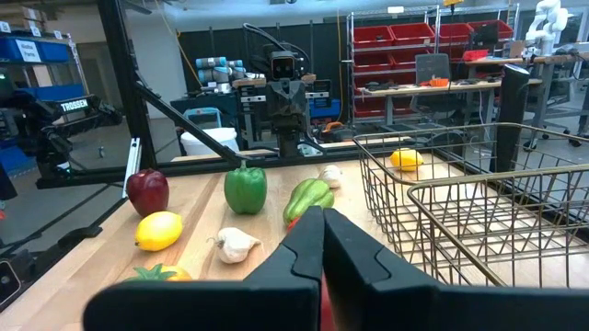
<question>Is the horizontal gap from the lemon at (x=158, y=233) to the right edge bigger than half the image width?
A) yes
B) no</question>
<answer>A)</answer>
<question>If the gripper must move toward the lemon, should it shift right or left in this view?
A) left
B) right</question>
<answer>A)</answer>
